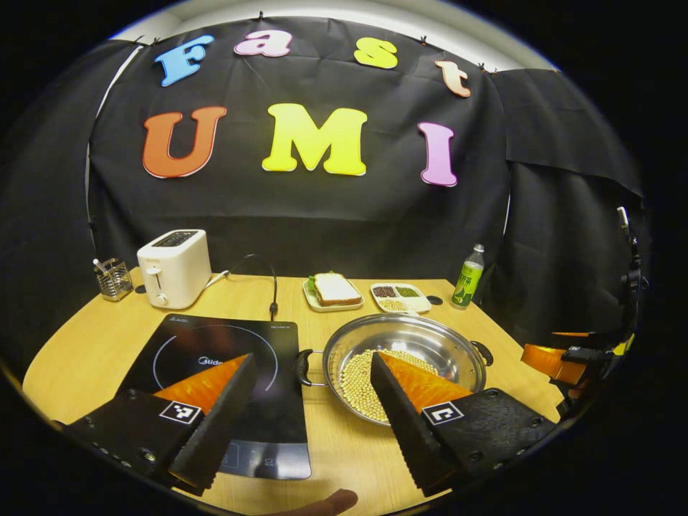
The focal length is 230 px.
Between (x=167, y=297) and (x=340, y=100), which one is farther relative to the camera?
(x=340, y=100)

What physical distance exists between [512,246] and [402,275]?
599 mm

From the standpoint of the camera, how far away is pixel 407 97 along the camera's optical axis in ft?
2.31

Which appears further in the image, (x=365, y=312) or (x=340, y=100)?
(x=340, y=100)

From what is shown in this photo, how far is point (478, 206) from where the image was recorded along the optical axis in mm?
905

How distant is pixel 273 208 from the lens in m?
0.74

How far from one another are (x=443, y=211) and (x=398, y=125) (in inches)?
17.16

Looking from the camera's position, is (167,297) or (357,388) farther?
(167,297)

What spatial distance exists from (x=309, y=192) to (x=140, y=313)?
67.2 centimetres

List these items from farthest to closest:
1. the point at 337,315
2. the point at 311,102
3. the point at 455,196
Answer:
the point at 455,196 > the point at 311,102 > the point at 337,315

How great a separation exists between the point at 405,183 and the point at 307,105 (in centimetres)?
49.5

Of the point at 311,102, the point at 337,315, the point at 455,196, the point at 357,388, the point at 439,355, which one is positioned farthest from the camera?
the point at 455,196

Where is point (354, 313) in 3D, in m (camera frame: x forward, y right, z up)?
(0.565, 0.028, -0.159)

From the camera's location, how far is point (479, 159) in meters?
0.84

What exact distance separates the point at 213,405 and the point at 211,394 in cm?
1.2

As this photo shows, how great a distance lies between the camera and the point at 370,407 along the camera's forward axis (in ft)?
0.86

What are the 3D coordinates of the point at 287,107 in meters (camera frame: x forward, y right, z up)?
(0.633, -0.184, 0.617)

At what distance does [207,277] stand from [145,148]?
2.063ft

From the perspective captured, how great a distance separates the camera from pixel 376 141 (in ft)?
2.45

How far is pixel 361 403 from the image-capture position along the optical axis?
0.28 meters

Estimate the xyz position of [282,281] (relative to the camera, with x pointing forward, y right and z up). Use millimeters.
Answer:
(690, -190, -83)

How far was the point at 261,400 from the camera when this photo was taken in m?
0.23

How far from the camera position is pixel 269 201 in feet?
2.40
